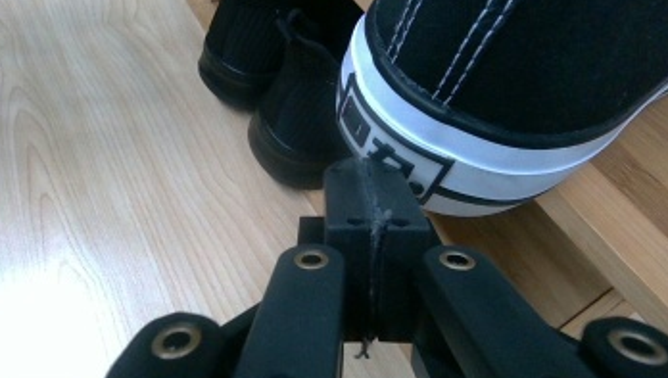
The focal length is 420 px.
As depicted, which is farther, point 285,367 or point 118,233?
point 118,233

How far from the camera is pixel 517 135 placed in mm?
121

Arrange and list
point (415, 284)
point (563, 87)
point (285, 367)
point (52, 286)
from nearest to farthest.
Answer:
point (285, 367)
point (415, 284)
point (563, 87)
point (52, 286)

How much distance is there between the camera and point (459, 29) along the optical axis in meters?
0.114

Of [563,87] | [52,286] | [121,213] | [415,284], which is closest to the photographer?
[415,284]

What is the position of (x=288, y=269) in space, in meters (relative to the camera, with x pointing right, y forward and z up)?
(-0.008, 0.072, -0.014)

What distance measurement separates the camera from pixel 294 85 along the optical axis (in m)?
0.266

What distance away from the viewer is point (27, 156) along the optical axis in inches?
12.33

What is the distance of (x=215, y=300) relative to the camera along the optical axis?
28.3cm

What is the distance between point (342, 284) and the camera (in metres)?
0.069

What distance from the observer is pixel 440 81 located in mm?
123

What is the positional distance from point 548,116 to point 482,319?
8.0 centimetres

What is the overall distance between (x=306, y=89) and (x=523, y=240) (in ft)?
0.705

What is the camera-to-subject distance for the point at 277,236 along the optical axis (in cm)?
31.3

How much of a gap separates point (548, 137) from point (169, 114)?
315mm

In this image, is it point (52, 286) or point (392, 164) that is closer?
point (392, 164)

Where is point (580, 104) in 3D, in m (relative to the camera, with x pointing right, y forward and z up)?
(0.068, 0.116, 0.023)

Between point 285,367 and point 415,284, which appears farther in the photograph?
point 415,284

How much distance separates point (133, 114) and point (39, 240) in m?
0.125

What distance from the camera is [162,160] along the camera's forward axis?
33.1 cm

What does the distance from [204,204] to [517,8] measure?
0.866 ft

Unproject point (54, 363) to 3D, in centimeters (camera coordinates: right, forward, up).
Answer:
(-17.0, 24.8, -10.6)
